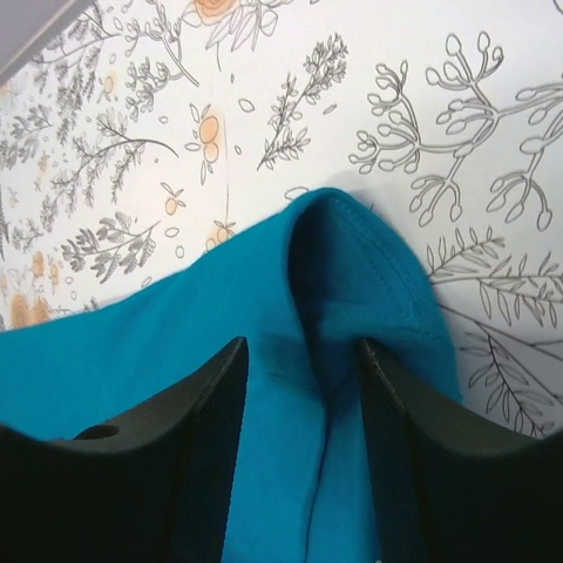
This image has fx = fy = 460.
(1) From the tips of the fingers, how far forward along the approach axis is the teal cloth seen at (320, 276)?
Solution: 2.3 centimeters
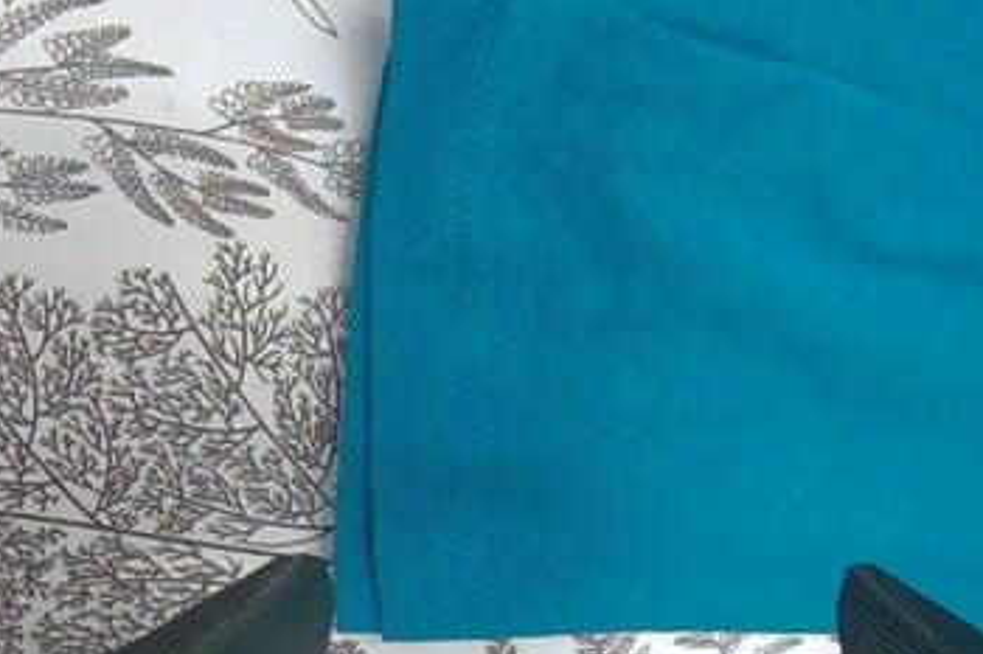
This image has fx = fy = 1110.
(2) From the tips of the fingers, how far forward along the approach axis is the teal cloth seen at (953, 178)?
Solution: 9.3 centimeters
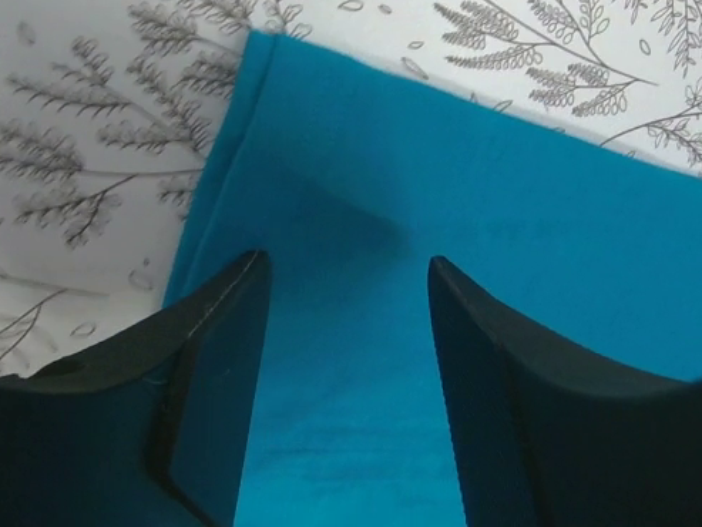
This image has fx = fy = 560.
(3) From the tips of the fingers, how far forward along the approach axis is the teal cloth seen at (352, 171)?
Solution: 2.3 centimeters
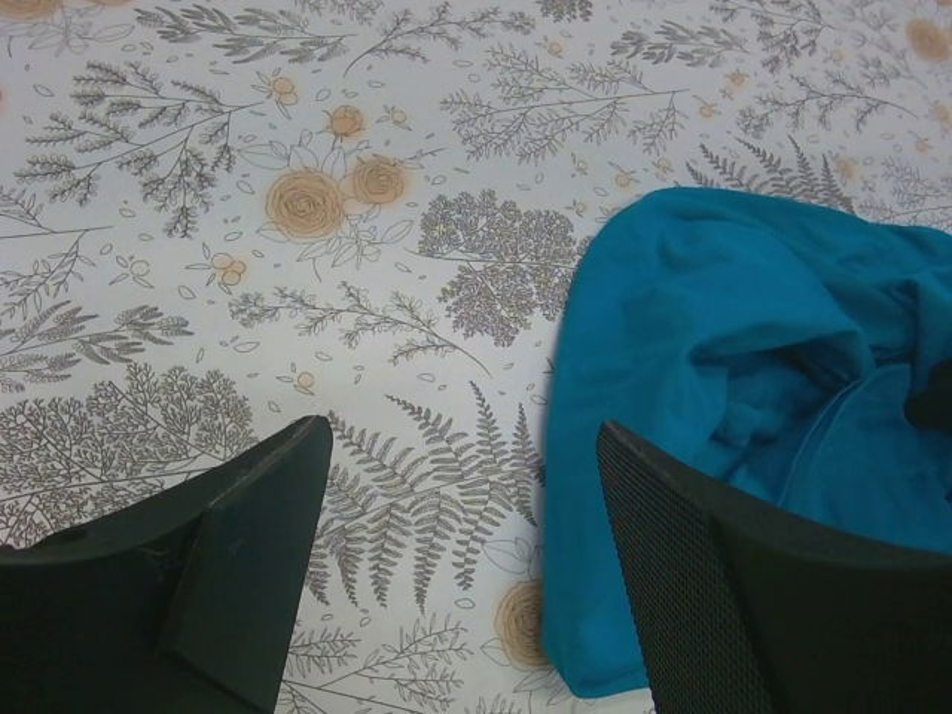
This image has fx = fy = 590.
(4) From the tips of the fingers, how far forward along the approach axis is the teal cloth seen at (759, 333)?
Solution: 9.5 centimeters
